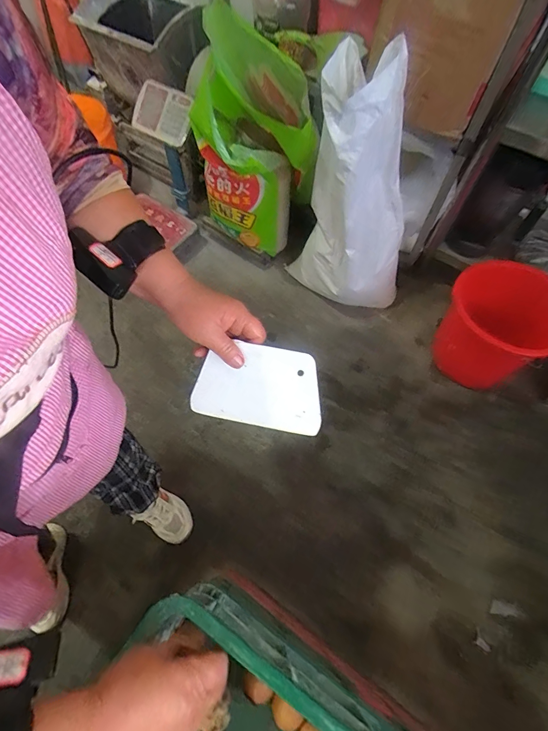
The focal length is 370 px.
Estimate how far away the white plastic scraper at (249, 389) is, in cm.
42.3
